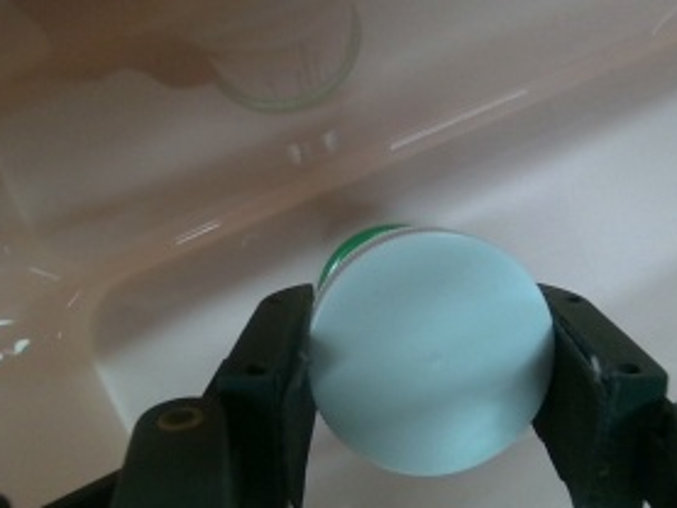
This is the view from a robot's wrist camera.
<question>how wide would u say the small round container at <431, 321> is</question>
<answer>About 3.9 centimetres.</answer>
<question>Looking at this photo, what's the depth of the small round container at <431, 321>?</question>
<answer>About 8.2 centimetres.</answer>
